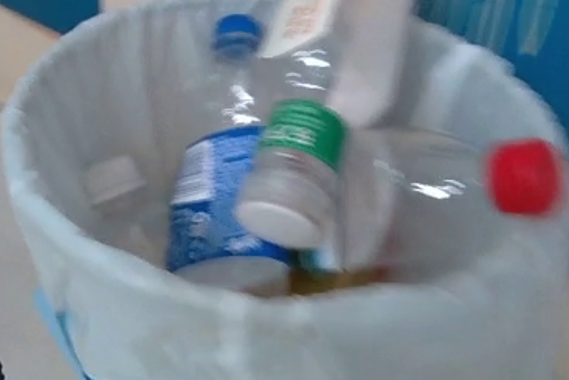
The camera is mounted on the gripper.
Does the red cap at pixel (523, 166) measure wider than 6 cm across?
Answer:
No
